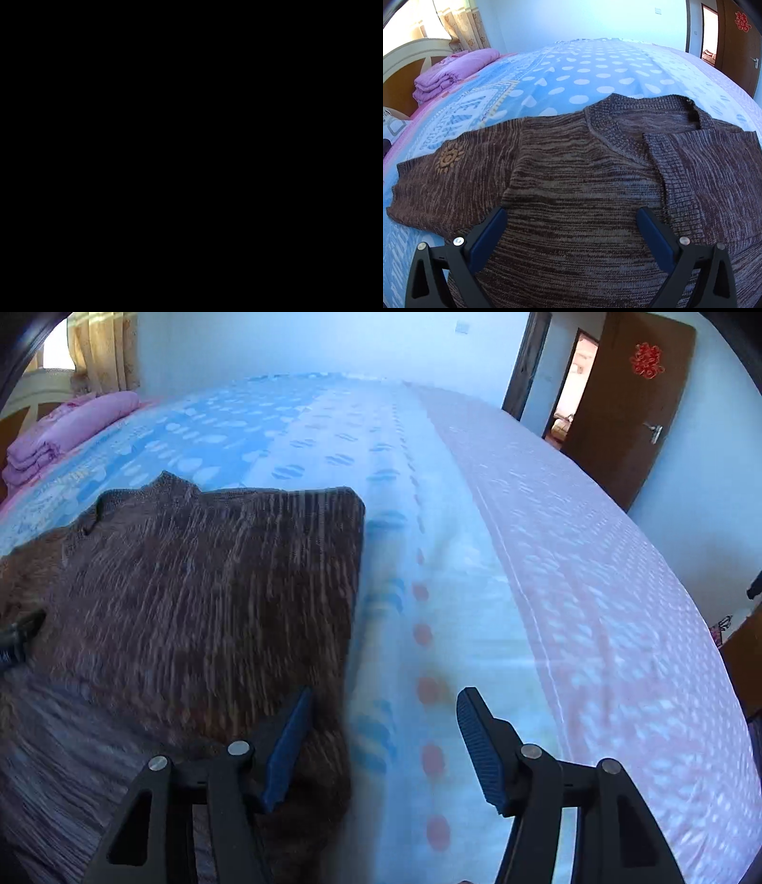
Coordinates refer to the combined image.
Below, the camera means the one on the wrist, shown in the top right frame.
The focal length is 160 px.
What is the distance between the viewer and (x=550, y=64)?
39.2 cm

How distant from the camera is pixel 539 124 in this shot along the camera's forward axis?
0.19 m

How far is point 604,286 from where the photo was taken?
6.7 cm

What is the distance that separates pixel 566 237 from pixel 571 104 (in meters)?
0.18

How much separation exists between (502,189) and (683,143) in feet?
0.60

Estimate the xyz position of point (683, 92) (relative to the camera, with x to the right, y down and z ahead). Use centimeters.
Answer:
(20.3, -11.7, 21.4)

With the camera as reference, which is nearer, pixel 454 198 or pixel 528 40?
pixel 454 198

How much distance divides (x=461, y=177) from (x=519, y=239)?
103mm

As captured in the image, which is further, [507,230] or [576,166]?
[576,166]

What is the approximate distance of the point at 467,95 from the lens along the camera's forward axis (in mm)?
352

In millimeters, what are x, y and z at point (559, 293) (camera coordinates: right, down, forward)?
(-7, 86, 67)

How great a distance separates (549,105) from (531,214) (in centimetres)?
16.7

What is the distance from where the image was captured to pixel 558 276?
0.07 m

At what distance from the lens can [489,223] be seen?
76mm

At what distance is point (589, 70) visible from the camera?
319 millimetres

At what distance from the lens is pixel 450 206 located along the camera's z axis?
0.364ft

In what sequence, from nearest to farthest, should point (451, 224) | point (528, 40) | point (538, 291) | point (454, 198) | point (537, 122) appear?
point (538, 291) → point (451, 224) → point (454, 198) → point (537, 122) → point (528, 40)
